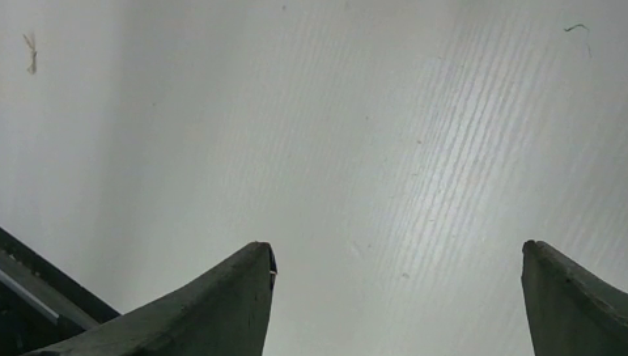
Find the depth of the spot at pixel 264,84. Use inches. 13.9 inches
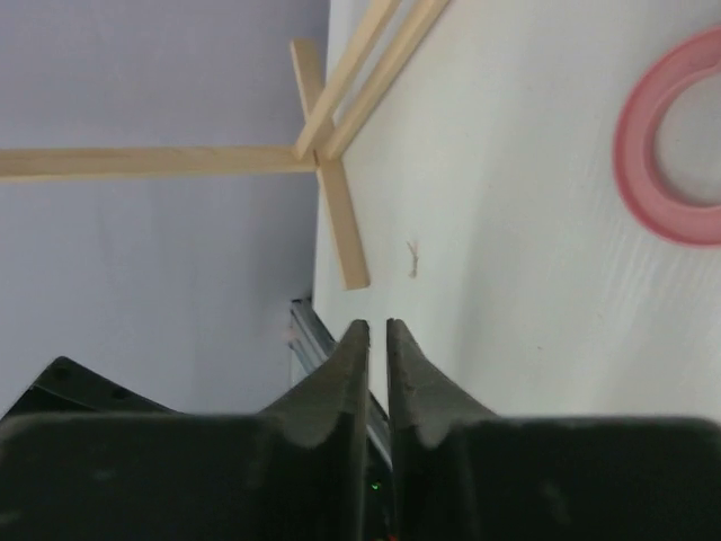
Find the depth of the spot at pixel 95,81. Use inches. 19.3 inches
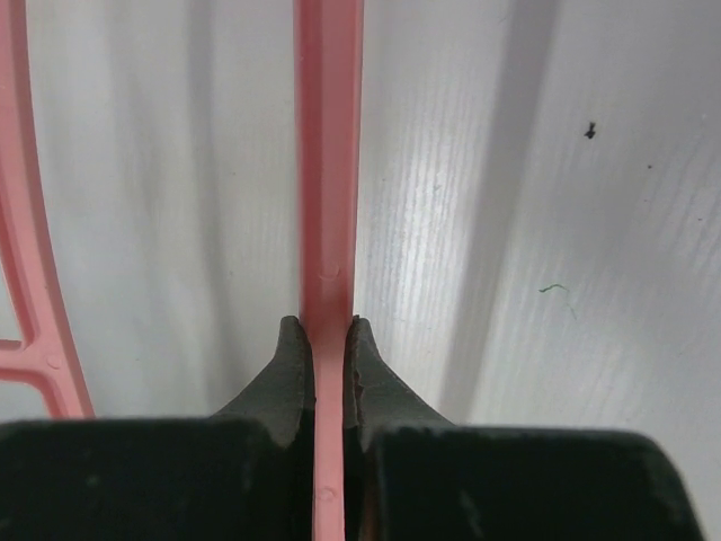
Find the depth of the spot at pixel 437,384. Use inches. 9.4 inches
